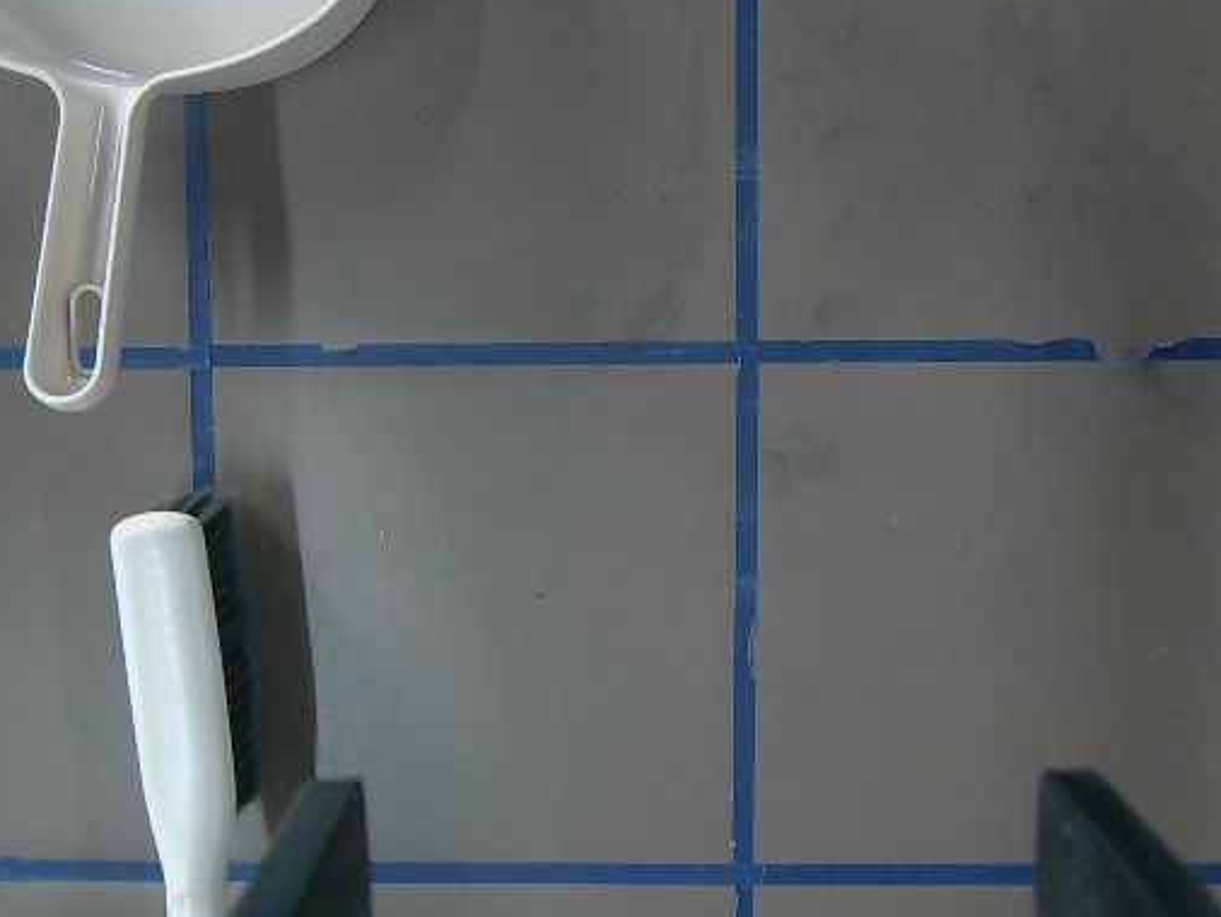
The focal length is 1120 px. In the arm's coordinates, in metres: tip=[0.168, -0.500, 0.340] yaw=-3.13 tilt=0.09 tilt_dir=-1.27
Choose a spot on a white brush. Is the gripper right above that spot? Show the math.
White brush: at (177, 686)
Spot straight below the gripper: (664, 522)
Offset right in the image ≈ -0.202 m
Offset up in the image ≈ -0.060 m
Image right, in the arm's axes = (cos(yaw), sin(yaw)) = (cos(-3.13), sin(-3.13)) = (-1.000, -0.012)
Image up, in the arm's axes = (-sin(yaw), cos(yaw)) = (0.012, -1.000)
Move = offset right × image right + offset up × image up = -0.202 × (-1.000, -0.012) + (-0.060) × (0.012, -1.000) = (0.201, 0.062) m
Goal = tip + move = (0.168, -0.500) + (0.201, 0.062) = (0.369, -0.438) m
Length of the move = √(0.201² + 0.062²) = 0.210 m
Lined up (within 0.02 m)? 0.210 ≥ 0.02, so no
